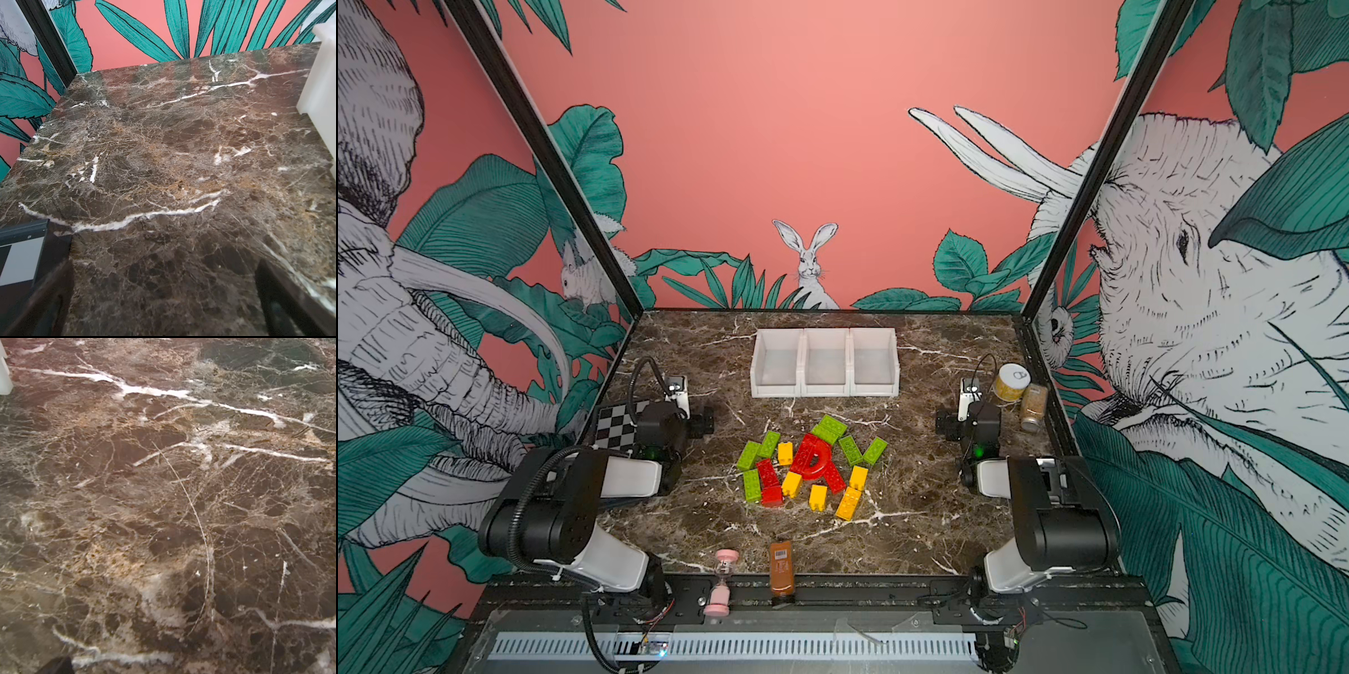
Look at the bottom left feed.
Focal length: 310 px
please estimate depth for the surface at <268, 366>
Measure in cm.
Around 28.4 cm.
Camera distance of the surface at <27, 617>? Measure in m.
That's 0.169 m.
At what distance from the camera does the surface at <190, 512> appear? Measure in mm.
Estimated at 197 mm.
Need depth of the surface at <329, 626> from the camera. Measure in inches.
That's 6.0 in.
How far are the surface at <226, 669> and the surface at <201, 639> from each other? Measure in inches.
Best guess: 0.7 in.
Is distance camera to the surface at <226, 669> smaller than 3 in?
no
